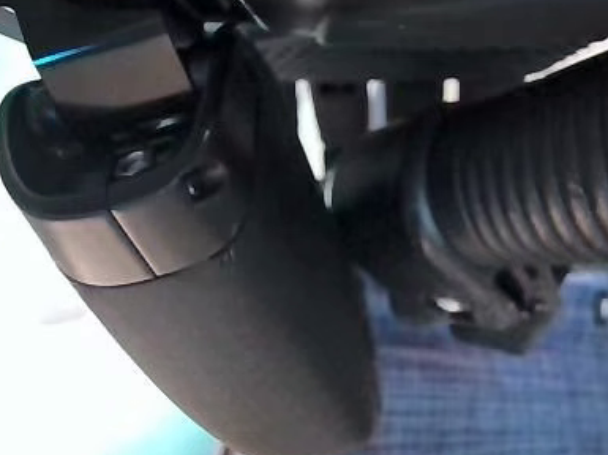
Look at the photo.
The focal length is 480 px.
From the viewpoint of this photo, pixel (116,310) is 0.073 m away.
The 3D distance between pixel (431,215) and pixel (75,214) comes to 0.054 m.
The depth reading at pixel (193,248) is 0.066 m.
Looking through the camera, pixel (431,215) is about 0.081 m away.
